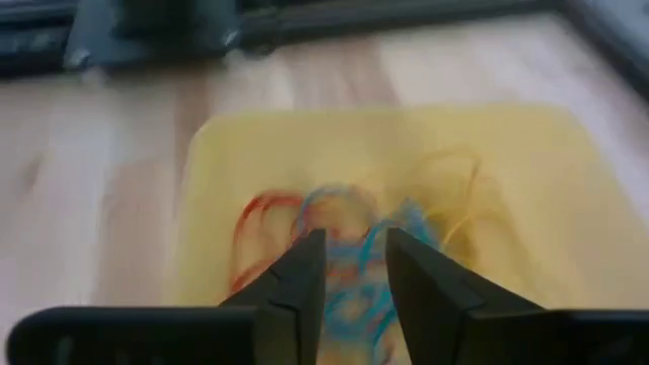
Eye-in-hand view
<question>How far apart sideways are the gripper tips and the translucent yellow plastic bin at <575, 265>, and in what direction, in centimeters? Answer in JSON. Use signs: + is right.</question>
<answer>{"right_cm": 13.5}</answer>
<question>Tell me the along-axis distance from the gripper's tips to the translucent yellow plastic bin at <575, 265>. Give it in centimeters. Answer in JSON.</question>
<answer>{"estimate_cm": 6.7}</answer>
